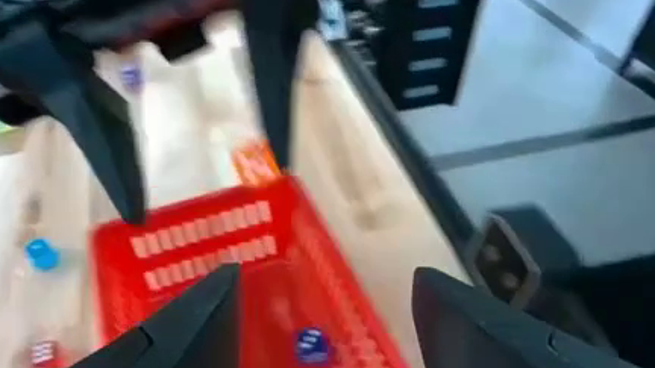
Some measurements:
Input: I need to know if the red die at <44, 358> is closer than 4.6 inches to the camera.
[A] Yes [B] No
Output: [B]
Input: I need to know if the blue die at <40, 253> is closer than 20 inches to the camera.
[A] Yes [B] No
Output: [A]
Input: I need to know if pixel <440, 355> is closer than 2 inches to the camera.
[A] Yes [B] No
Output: [B]
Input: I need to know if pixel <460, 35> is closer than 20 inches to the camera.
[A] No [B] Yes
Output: [A]
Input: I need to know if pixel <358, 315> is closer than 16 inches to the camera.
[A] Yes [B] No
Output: [A]
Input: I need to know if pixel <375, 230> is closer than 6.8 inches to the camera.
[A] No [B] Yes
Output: [A]
